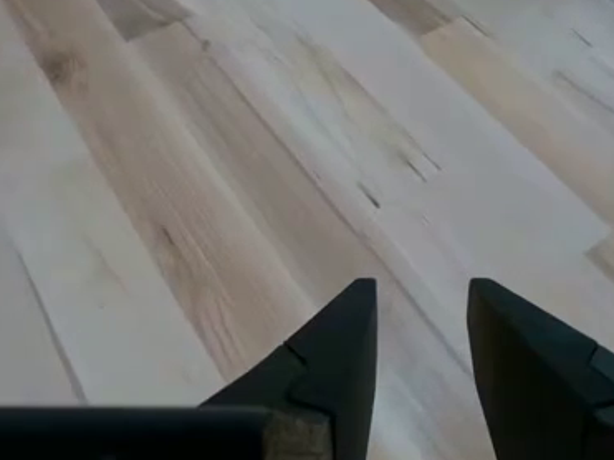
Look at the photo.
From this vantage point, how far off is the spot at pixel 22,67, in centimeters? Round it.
29cm

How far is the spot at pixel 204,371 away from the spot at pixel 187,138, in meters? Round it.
0.11m

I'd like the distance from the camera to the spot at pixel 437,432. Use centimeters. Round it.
19cm

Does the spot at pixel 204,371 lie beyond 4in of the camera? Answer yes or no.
yes

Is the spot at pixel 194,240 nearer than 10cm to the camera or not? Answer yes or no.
no

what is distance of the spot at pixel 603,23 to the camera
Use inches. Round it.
12in

